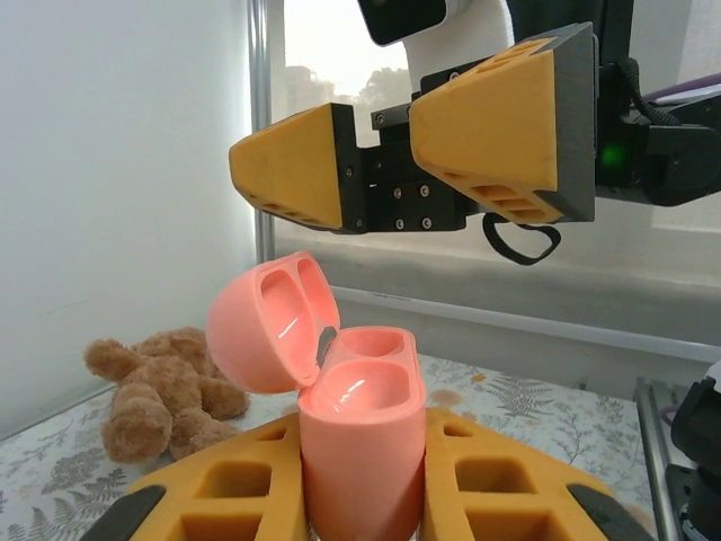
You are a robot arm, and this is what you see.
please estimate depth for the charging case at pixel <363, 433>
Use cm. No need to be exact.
Estimated at 6 cm.
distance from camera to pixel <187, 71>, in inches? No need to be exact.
It's about 31 in away.
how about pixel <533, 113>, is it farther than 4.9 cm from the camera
yep
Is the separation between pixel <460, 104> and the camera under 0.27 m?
yep
